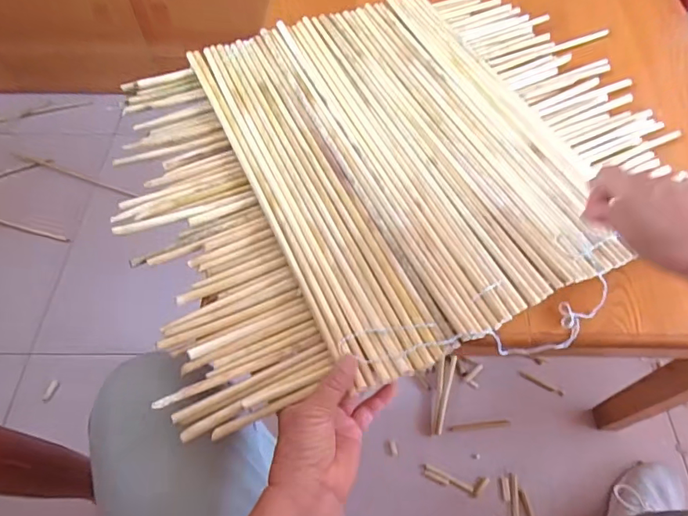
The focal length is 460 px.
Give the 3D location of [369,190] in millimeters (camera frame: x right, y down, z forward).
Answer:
(28, -72, 494)

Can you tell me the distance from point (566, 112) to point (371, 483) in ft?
2.109

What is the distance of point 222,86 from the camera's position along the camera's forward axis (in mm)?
589

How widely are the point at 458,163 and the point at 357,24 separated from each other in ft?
0.921

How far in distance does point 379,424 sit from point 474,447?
0.560 ft

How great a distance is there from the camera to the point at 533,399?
33.49 inches

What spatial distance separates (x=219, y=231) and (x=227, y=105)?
18.1 centimetres

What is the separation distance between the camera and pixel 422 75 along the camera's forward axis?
0.593m

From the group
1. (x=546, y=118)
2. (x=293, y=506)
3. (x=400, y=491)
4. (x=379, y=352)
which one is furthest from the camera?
(x=400, y=491)

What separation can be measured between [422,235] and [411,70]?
25.7cm

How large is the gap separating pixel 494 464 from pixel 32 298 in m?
0.958

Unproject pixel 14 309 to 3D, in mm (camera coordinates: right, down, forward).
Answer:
(-655, 103, 931)

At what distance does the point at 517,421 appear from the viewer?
2.749 ft

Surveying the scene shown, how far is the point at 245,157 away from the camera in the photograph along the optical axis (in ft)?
1.712

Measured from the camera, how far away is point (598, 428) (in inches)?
32.31

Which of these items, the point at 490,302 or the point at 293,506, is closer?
the point at 293,506

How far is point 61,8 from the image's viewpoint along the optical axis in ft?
3.886

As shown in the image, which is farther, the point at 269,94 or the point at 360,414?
the point at 269,94

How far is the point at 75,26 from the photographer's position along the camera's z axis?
4.009 ft

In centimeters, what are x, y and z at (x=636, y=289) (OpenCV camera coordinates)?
(28.8, 3.1, 44.8)

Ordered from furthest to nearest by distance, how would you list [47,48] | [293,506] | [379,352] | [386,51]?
[47,48] → [386,51] → [379,352] → [293,506]

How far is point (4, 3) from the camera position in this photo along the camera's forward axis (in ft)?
3.919

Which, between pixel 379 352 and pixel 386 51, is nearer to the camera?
pixel 379 352
